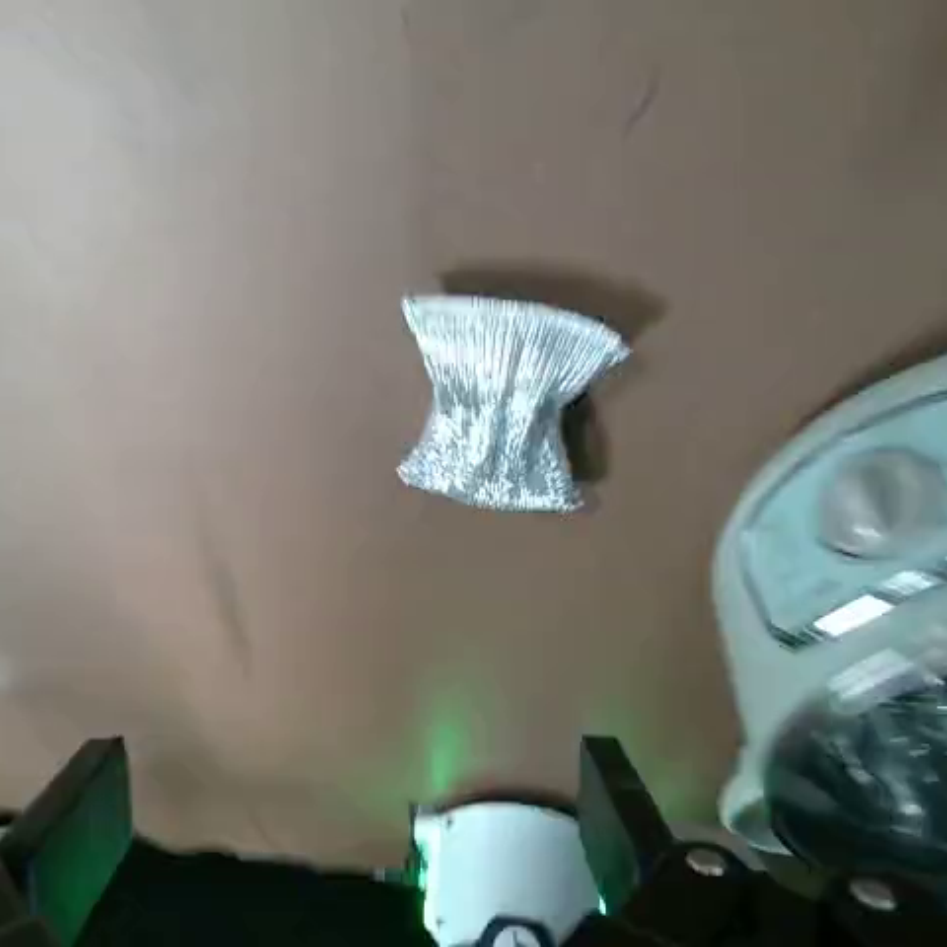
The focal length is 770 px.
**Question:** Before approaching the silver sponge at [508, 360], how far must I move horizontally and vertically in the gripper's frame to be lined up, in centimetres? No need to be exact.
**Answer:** 5 centimetres right, then 8 centimetres up

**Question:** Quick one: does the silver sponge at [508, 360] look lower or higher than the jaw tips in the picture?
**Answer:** higher

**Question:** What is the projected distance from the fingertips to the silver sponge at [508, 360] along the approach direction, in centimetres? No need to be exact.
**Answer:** 18 centimetres

